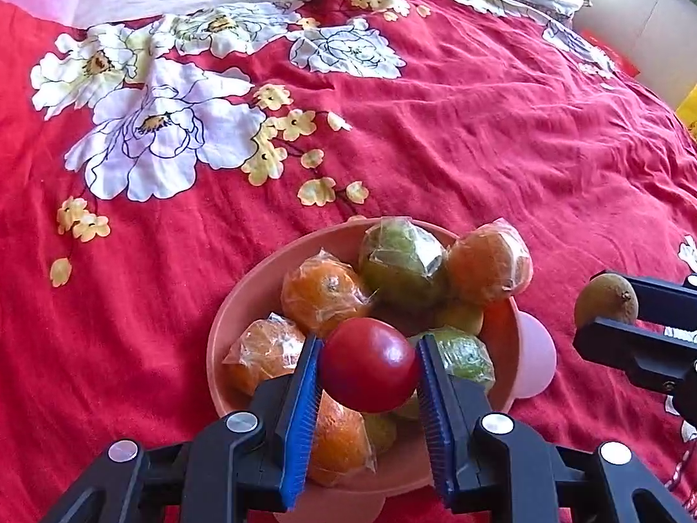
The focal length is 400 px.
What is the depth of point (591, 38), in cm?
131.8
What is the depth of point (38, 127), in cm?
23.6
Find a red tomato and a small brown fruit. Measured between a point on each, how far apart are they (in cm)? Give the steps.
Red tomato: pixel (369, 370), depth: about 10.7 cm
Small brown fruit: pixel (609, 294), depth: about 12.3 cm
Gap across the image: about 8.8 cm
Depth gap = 12.3 - 10.7 = 1.6 cm
Distance = sqrt(gap across the image^2 + depth gap^2) = sqrt(8.8^2 + 1.6^2) = 8.9 cm
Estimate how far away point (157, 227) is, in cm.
20.0
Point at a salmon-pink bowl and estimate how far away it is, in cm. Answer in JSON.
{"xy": [326, 515], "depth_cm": 13.3}
